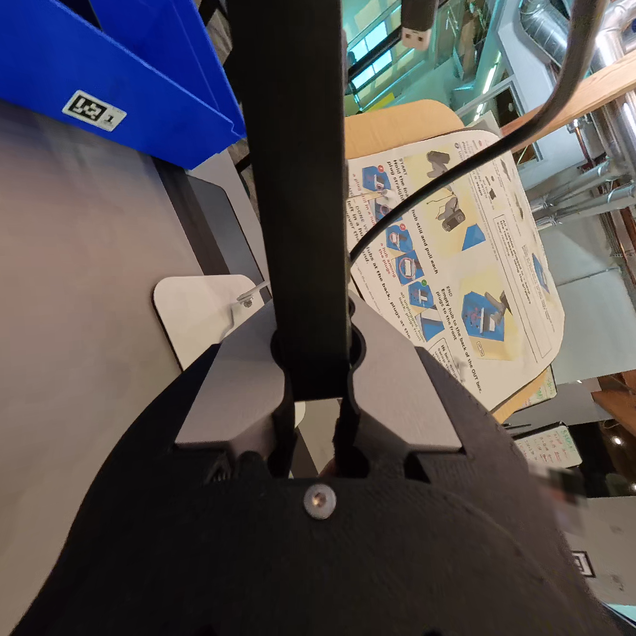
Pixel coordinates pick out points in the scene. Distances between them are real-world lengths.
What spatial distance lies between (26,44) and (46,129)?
0.068 meters

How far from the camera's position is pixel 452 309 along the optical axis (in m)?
0.268

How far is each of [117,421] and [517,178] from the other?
1.911 feet

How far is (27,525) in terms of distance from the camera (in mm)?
149

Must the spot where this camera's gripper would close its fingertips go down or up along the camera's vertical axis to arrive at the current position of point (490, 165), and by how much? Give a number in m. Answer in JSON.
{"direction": "up", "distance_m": 0.161}

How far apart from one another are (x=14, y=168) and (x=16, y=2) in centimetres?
10.0

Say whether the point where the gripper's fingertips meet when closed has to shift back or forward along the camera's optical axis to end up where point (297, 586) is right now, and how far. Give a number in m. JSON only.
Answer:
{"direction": "back", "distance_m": 0.112}

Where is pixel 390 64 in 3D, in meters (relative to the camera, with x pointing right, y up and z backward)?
(1.301, 4.564, -4.797)

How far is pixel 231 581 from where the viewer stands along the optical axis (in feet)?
0.133

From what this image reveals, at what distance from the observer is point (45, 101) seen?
0.727 ft

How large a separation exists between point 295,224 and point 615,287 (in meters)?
5.016

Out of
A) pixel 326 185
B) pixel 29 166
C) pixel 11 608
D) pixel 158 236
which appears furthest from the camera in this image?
pixel 158 236

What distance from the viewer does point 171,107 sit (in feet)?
0.864

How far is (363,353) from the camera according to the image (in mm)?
90

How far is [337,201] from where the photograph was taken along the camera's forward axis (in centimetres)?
6.3

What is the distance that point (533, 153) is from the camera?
10.679ft

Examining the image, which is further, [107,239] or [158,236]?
[158,236]

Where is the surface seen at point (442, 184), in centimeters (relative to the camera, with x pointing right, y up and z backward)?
(4.9, 5.2, -10.5)

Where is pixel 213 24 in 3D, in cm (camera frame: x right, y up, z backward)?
(-100.8, 283.2, -257.3)

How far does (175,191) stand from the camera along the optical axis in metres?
0.339

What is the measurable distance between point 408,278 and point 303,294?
0.660 ft

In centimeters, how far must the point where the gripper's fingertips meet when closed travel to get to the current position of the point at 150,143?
30.4

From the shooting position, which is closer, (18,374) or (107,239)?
(18,374)

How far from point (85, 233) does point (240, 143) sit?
2408 mm

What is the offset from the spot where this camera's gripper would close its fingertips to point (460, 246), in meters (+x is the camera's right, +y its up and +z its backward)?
(0.147, 0.059, -0.123)

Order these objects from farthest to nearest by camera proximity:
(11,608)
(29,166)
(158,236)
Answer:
(158,236) > (29,166) > (11,608)

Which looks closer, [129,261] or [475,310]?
[129,261]
